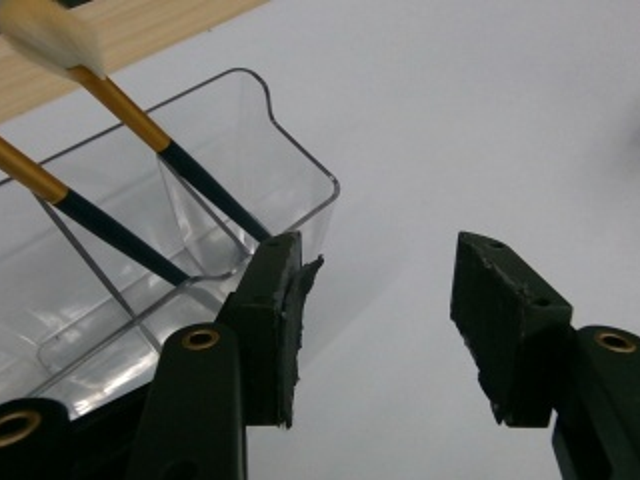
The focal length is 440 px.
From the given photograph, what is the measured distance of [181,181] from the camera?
0.171 m

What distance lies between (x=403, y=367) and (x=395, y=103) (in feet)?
0.618

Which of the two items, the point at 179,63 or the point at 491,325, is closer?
the point at 491,325

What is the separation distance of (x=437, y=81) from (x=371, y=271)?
0.569 feet

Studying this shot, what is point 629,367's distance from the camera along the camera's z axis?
0.197 feet

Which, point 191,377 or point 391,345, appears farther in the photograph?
point 391,345

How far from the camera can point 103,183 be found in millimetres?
159

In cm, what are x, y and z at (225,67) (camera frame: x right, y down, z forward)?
(-6.6, -12.1, 30.7)

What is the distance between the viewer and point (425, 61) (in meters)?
0.339

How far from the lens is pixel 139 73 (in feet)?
0.966

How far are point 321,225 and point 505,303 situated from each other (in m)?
0.104

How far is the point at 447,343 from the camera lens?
23.3cm

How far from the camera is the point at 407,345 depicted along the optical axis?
23.0cm

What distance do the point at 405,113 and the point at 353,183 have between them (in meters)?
0.077

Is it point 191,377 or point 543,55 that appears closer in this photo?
point 191,377

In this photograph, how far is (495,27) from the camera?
1.225 feet

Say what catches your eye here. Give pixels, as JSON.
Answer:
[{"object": "clear plastic organizer", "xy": [101, 271]}]

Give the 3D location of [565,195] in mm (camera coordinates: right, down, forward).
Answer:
(171, -31, 293)
